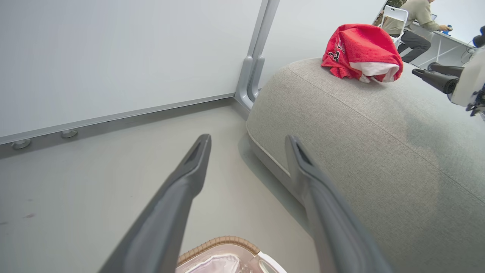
(1) Looking at the picture, what's the actual width of the plain red garment at <361, 56> in centimetres?
Solution: ~14.3 cm.
(2) What's the straight distance from the grey seat at <395, 142> over to the plain red garment at <361, 56> in centimetres?
Solution: ~17.8 cm.
(3) hey which is further back, the grey seat at <395, 142> or the plain red garment at <361, 56>
Solution: The plain red garment.
